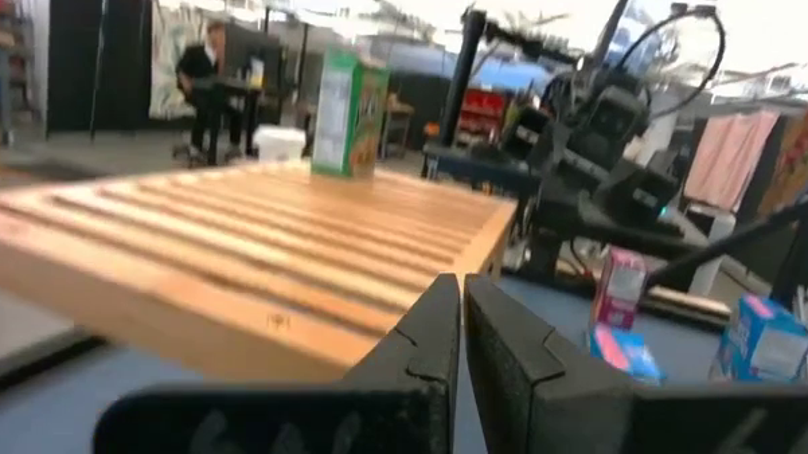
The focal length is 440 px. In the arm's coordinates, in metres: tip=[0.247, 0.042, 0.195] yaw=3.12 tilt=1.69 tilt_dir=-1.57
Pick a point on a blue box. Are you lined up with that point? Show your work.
Blue box: pixel (765, 341)
Where the gripper would land if lowered vertically: (429, 433)
Offset right in the image ≈ 0.338 m
Offset up in the image ≈ 0.270 m
Image right, in the arm's axes = (cos(yaw), sin(yaw)) = (cos(3.12), sin(3.12)) = (-1.000, 0.022)
Image up, in the arm's axes = (-sin(yaw), cos(yaw)) = (-0.022, -1.000)
Move = offset right * image right + offset up * image up = 0.338 * (-1.000, 0.022) + 0.270 * (-0.022, -1.000) = (-0.344, -0.263) m
Target = tip + move = (0.247, 0.042) + (-0.344, -0.263) = (-0.097, -0.221) m
Length of the move = sqrt((-0.344)^2 + (-0.263)^2) = 0.433 m
Lined up (within 0.02 m)? 0.433 >= 0.02, so no
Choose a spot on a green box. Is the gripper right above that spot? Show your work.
Green box: pixel (354, 86)
Where the gripper would land if lowered vertically: (429, 433)
Offset right in the image ≈ -0.093 m
Offset up in the image ≈ 0.352 m
Image right, in the arm's axes = (cos(yaw), sin(yaw)) = (cos(3.12), sin(3.12)) = (-1.000, 0.022)
Image up, in the arm's axes = (-sin(yaw), cos(yaw)) = (-0.022, -1.000)
Move = offset right * image right + offset up * image up = -0.093 * (-1.000, 0.022) + 0.352 * (-0.022, -1.000) = (0.085, -0.354) m
Target = tip + move = (0.247, 0.042) + (0.085, -0.354) = (0.332, -0.312) m
Length of the move = sqrt(0.085^2 + (-0.354)^2) = 0.364 m
Lined up (within 0.02 m)? 0.364 >= 0.02, so no
